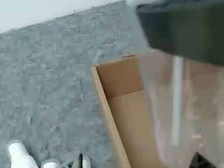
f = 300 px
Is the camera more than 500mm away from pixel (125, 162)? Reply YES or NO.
NO
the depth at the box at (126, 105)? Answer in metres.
0.339
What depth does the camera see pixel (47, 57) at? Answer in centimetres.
42.6
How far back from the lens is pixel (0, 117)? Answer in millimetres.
352
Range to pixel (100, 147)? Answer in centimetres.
30.6
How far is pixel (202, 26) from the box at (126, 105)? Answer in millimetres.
277
